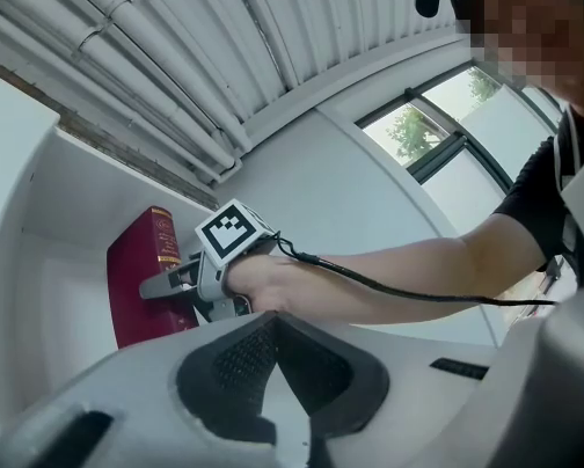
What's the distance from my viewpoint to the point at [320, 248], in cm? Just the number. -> 99.2
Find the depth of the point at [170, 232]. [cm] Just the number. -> 26.5
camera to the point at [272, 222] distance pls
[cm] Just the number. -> 110.9
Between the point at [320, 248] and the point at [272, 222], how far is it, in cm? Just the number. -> 34.2
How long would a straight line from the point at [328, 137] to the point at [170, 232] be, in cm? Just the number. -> 120.3
